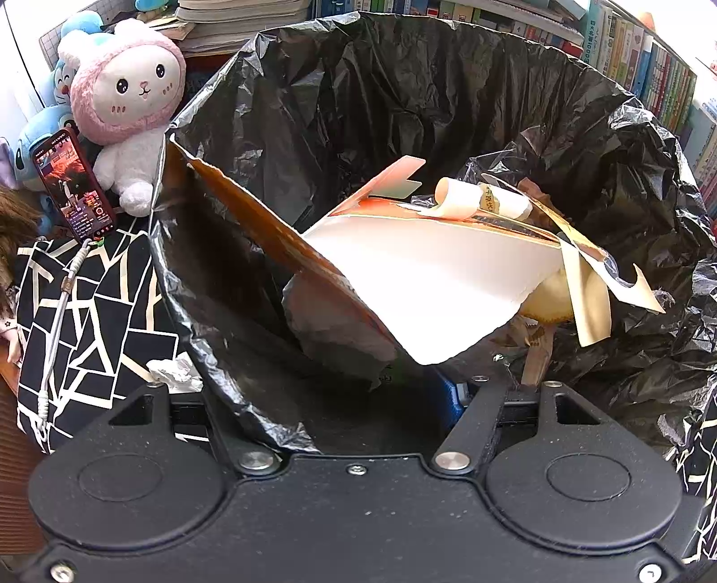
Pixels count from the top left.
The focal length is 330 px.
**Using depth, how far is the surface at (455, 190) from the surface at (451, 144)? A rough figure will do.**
Roughly 131 mm.

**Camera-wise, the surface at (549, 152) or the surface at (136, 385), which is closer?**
The surface at (549, 152).

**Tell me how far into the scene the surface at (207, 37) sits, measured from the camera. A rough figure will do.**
Roughly 347 mm.

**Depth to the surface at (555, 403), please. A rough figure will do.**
Roughly 75 mm.

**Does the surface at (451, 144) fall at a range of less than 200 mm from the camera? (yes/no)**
No.

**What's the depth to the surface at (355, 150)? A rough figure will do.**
Roughly 271 mm.

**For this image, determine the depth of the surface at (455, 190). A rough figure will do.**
Roughly 155 mm.

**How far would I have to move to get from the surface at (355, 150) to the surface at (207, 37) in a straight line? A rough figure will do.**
Roughly 326 mm.

